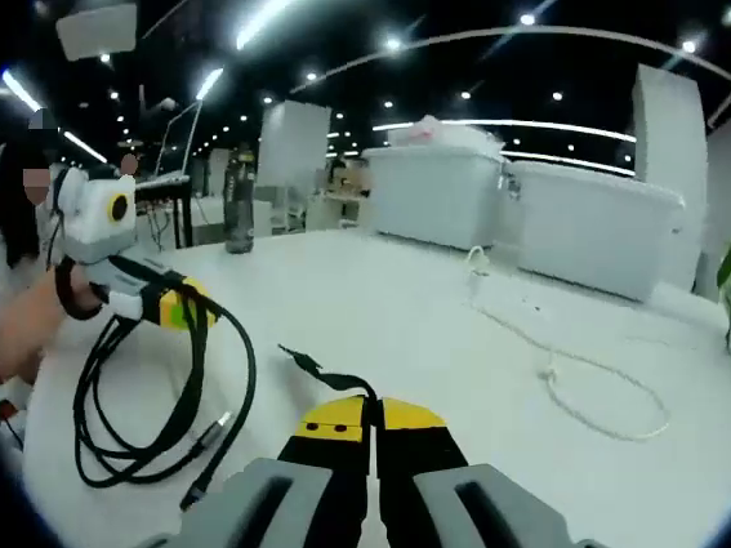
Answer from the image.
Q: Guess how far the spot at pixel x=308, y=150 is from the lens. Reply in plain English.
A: The depth is 4.76 metres.
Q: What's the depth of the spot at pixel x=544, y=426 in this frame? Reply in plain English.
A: The depth is 0.14 metres.
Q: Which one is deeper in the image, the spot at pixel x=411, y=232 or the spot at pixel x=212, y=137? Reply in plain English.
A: The spot at pixel x=212, y=137 is deeper.
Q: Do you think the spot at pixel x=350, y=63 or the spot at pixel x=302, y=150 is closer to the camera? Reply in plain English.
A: The spot at pixel x=350, y=63 is the nearer one.
